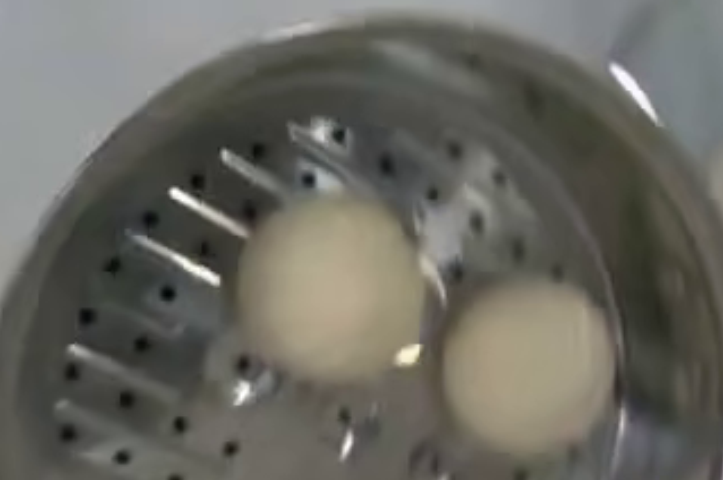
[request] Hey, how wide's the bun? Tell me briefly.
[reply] Close to 8 centimeters.
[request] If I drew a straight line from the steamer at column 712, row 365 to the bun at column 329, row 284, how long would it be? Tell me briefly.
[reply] ~16 centimeters
